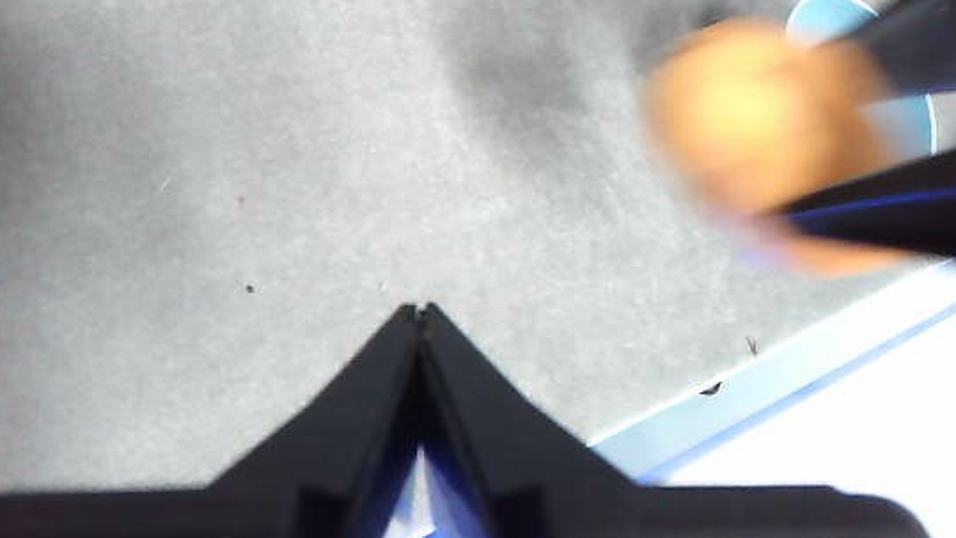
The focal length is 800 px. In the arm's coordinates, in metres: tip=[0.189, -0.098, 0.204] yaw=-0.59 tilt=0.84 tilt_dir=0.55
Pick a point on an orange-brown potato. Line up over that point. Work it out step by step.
Orange-brown potato: pixel (756, 114)
Where the gripper would land: (191, 440)
Offset right in the image ≈ 0.116 m
Offset up in the image ≈ 0.078 m
Image right, in the arm's axes = (cos(yaw), sin(yaw)) = (cos(-0.59), sin(-0.59)) = (0.831, -0.556)
Image up, in the arm's axes = (-sin(yaw), cos(yaw)) = (0.556, 0.831)
Move = offset right * image right + offset up * image up = 0.116 * (0.831, -0.556) + 0.078 * (0.556, 0.831) = (0.140, 0.000) m
New position = tip + move = (0.189, -0.098) + (0.140, 0.000) = (0.329, -0.098) m
Distance to move = sqrt(0.140^2 + 0.000^2) = 0.140 m
Lined up to begin with (within 0.02 m)? 0.140 >= 0.02, so no
